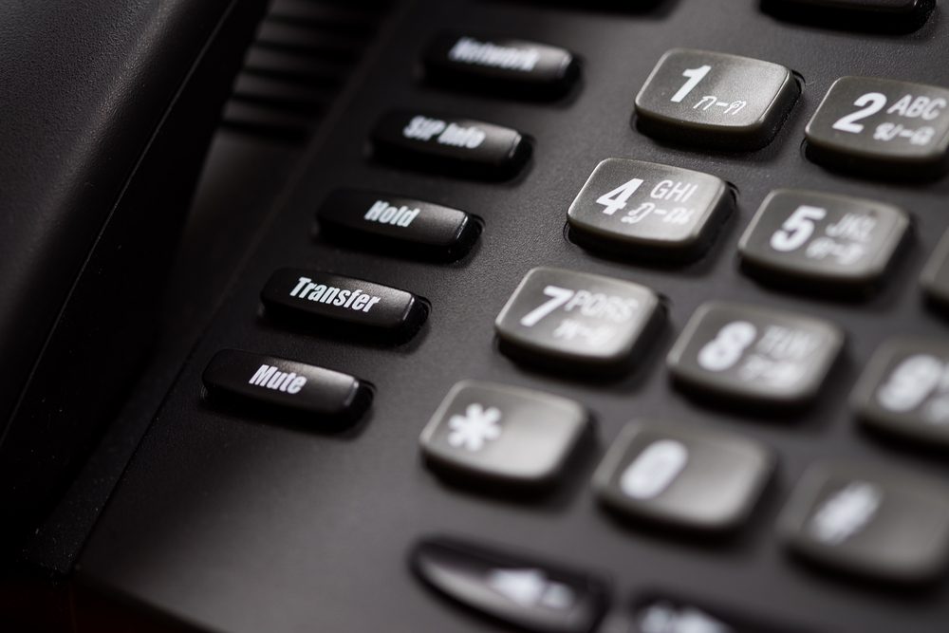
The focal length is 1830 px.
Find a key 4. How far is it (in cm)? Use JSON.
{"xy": [648, 210], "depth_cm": 14.9}
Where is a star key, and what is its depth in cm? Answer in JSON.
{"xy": [502, 434], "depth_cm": 14.1}
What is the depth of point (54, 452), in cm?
15.6
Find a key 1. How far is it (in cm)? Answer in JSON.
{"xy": [716, 100], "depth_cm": 15.4}
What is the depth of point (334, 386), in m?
0.150
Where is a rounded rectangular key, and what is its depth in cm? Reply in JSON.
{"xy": [754, 353], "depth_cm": 13.8}
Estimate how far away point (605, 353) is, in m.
0.141
